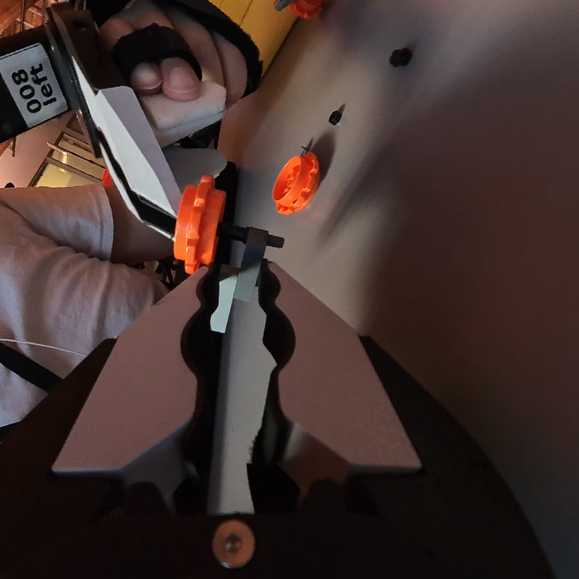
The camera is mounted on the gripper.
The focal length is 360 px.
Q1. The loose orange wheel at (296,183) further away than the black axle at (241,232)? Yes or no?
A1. yes

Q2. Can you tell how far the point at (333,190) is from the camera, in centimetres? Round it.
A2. 20 centimetres

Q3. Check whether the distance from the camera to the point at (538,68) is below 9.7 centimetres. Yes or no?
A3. no

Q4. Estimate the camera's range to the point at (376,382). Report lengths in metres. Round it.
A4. 0.08 metres

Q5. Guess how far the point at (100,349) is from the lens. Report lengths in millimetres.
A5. 84 millimetres

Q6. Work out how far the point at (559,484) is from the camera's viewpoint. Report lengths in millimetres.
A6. 84 millimetres

